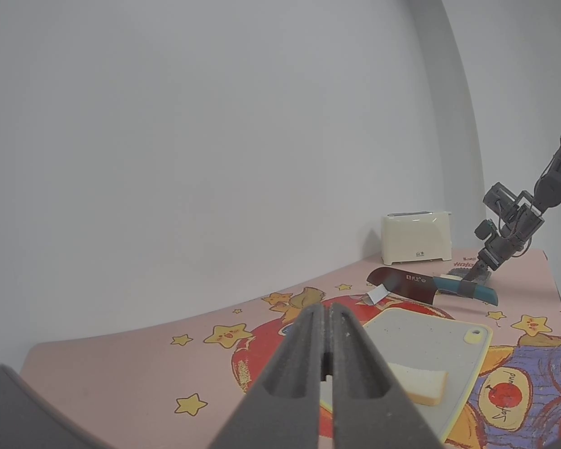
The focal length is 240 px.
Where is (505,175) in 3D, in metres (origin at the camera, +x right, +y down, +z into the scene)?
(1.416, -0.262, 1.049)

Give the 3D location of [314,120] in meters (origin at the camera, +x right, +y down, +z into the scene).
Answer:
(0.100, -0.322, 0.678)

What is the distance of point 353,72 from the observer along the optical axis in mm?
794

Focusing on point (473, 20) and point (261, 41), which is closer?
point (261, 41)

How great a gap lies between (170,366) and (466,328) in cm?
45.1

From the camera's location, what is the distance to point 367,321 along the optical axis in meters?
0.402

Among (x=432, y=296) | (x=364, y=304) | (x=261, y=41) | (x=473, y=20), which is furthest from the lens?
(x=473, y=20)

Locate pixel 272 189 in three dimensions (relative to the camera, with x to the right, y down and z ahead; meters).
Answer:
(-0.020, -0.088, 0.600)

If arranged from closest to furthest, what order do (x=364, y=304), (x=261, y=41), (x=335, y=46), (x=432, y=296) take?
1. (x=432, y=296)
2. (x=364, y=304)
3. (x=261, y=41)
4. (x=335, y=46)

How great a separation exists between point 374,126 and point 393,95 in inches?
12.49

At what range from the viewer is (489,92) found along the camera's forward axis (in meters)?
1.002

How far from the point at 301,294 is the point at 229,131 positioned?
42.4cm

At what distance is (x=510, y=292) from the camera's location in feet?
1.141

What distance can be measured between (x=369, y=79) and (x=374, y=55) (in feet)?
0.635

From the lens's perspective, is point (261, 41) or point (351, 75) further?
point (351, 75)

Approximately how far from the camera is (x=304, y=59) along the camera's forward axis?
2.113 ft

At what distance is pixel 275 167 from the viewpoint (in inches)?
23.69

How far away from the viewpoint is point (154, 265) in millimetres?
442

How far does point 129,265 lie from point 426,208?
1.358 metres

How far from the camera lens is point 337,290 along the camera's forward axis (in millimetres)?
570

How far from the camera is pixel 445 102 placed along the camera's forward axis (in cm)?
127.0

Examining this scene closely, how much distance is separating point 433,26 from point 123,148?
7.152 ft

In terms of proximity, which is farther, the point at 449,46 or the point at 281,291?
the point at 449,46
